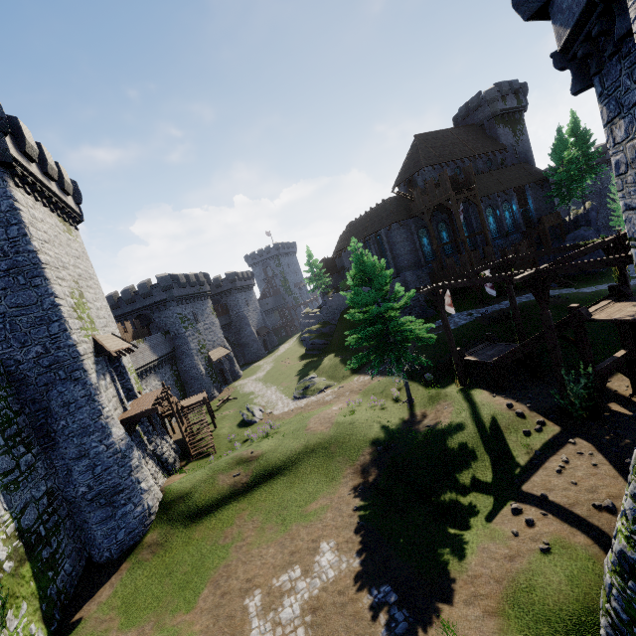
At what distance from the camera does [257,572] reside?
1227 centimetres

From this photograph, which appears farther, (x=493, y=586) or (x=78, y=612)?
(x=78, y=612)

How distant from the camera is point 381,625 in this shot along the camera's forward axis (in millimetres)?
8859

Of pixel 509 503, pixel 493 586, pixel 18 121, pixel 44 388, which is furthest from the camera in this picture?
pixel 18 121

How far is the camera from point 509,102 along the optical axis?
45656 mm

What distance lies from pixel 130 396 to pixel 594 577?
24993 mm

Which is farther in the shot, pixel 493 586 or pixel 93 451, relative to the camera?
pixel 93 451

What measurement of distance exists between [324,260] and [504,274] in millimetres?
47063

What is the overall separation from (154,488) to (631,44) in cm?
2488

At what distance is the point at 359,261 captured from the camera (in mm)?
19422

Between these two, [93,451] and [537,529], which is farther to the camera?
[93,451]

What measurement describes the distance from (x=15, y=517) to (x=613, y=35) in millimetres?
24387

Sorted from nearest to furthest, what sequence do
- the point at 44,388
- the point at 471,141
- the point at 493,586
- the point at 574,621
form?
the point at 574,621 → the point at 493,586 → the point at 44,388 → the point at 471,141

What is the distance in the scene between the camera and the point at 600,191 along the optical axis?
199ft

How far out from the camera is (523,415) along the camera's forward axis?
15.0 meters

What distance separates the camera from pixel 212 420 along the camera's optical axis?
2962cm

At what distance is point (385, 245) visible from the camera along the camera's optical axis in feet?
127

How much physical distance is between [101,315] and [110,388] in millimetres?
6225

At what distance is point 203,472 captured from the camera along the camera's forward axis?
63.8ft

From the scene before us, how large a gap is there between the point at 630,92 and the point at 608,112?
1249 mm

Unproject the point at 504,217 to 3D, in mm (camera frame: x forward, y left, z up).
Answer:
(41844, -24518, 13272)

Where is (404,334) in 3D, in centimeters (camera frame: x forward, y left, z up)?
(1822, -498, -94)

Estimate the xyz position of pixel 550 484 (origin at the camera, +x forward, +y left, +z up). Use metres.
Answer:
(11.16, -8.15, -5.84)
